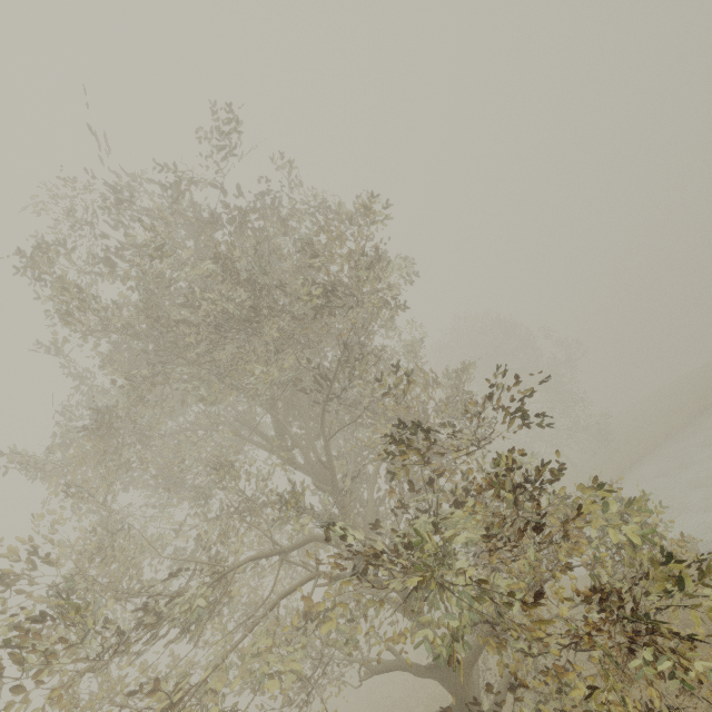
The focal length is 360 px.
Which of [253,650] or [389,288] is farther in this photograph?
[389,288]

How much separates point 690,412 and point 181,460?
32.7 m

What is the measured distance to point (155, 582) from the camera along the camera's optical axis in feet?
22.2

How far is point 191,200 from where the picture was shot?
317 inches

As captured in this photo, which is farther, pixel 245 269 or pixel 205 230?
pixel 205 230

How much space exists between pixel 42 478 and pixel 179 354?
12.3 feet

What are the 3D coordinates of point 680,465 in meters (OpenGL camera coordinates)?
(17.54, -5.93, -19.25)

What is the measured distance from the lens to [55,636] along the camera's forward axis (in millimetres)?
4281

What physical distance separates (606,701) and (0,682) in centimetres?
637

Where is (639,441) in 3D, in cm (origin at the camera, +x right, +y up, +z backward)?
(2129, -640, -2677)

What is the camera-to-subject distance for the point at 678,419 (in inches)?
997

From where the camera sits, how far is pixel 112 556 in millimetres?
5684

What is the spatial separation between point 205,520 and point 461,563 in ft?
19.8

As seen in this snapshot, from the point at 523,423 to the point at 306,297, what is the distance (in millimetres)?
3663

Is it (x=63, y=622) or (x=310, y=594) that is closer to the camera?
(x=63, y=622)

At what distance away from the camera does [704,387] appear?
27.3 metres

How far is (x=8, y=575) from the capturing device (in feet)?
15.7

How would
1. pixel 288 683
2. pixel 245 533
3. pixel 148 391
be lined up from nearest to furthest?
pixel 288 683 < pixel 148 391 < pixel 245 533

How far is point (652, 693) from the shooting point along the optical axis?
3600 mm

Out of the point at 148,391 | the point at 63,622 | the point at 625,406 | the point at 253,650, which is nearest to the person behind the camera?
the point at 63,622

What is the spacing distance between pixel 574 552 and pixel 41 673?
18.3ft

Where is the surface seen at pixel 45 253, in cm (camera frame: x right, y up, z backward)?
(-521, 173, -597)
